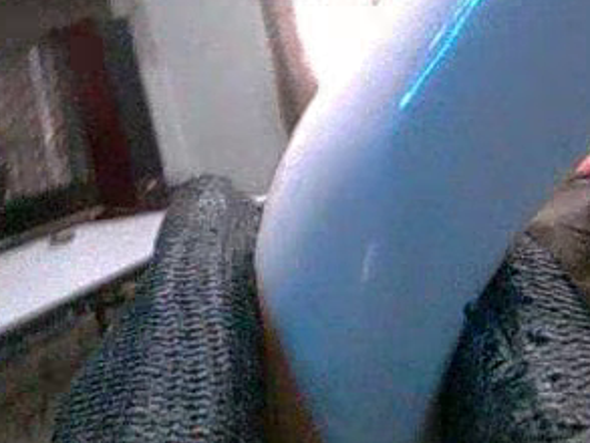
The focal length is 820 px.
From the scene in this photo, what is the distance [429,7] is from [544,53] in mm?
11

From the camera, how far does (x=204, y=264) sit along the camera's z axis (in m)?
0.071

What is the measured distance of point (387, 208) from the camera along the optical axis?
0.222ft

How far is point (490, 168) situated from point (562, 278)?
0.048ft

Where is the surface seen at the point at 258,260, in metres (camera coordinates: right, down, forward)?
(-0.003, 0.003, 0.071)

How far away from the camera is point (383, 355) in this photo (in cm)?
7.3

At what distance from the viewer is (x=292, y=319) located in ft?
0.235

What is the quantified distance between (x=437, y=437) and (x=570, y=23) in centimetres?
3.7

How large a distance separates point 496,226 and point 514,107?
0.011 metres

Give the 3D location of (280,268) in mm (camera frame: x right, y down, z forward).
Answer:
(-1, 4, 69)

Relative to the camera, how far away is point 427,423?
0.073 meters

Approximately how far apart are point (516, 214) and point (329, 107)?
0.064 ft

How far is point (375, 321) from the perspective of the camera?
7.3 centimetres

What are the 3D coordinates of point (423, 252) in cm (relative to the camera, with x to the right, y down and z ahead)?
(1.1, 0.3, 7.2)

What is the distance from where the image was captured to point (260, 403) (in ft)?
0.211

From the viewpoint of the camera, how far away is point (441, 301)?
0.073 m

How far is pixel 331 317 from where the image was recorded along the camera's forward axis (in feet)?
0.236
